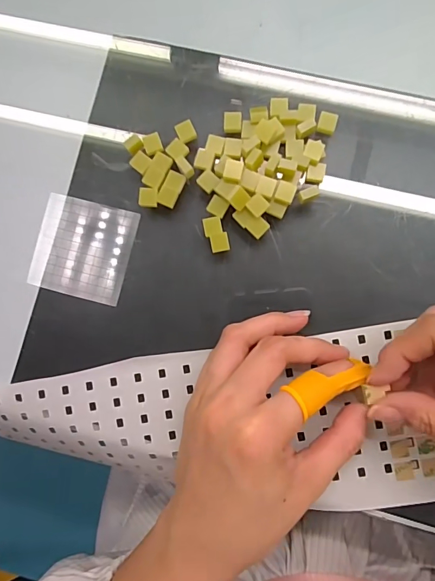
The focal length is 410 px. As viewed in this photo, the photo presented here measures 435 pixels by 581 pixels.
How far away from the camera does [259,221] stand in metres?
0.24

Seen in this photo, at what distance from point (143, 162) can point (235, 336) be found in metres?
0.12

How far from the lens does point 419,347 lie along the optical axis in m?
0.19

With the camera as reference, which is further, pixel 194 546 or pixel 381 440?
pixel 381 440

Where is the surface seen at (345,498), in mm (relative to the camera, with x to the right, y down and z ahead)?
(71, 115, 227)

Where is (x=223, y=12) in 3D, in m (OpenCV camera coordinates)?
(0.019, -0.827, 1.219)

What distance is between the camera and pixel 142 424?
238 mm

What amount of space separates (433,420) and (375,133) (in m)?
0.86

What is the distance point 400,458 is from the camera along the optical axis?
0.23 meters

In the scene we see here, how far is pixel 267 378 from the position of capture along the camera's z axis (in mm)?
201

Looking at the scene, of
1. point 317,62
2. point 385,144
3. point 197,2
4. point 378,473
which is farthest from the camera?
point 197,2

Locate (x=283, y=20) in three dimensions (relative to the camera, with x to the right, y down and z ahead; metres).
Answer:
(0.182, -0.743, 1.129)

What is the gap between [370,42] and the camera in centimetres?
99.6

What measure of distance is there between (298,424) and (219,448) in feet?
0.12

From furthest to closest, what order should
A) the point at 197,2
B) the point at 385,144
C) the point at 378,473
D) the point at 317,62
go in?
the point at 197,2 → the point at 317,62 → the point at 385,144 → the point at 378,473

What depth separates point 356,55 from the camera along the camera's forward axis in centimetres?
104.5

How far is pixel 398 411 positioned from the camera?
7.66 inches

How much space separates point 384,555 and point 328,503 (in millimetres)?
145

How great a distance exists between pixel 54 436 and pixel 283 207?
0.20 metres

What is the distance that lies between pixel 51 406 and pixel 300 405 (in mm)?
148

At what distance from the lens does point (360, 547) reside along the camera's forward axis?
0.32 metres

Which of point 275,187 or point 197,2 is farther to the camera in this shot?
point 197,2

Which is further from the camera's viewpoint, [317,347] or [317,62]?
[317,62]
